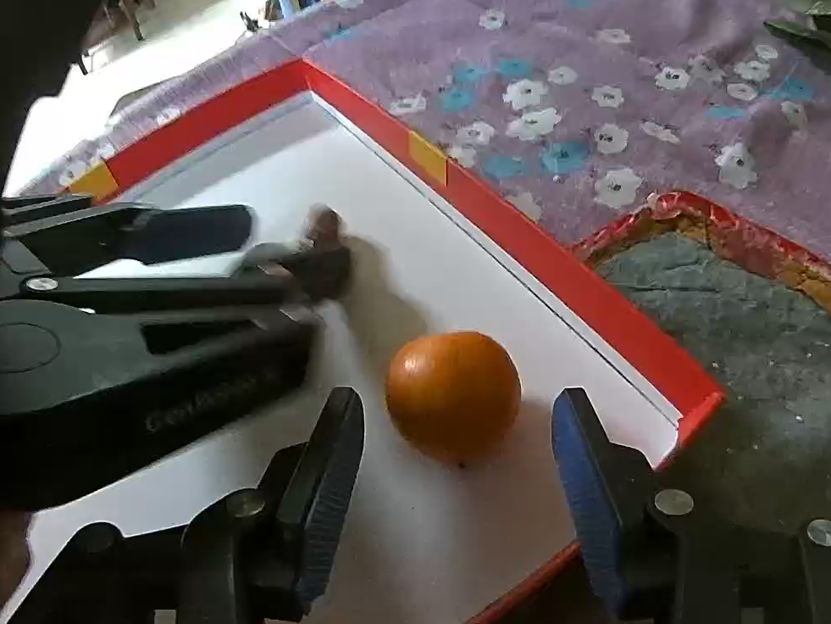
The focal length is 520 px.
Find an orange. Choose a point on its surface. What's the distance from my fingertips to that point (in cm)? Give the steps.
Where the fingertips would meet: at (454, 416), depth ≈ 12.9 cm
Orange: at (451, 393), depth ≈ 11.2 cm
Ahead = object depth - fingertip depth = 11.2 - 12.9 = -1.7 cm
Right of the fingertips ≈ -0.1 cm
Down from the fingertips ≈ -1.0 cm
Straight-line distance = sqrt(ahead^2 + right^2 + down^2) = sqrt((-1.7)^2 + (-0.1)^2 + (-1.0)^2) = 2.0 cm
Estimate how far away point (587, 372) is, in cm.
15.1
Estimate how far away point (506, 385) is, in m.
0.117
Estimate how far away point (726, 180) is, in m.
0.203
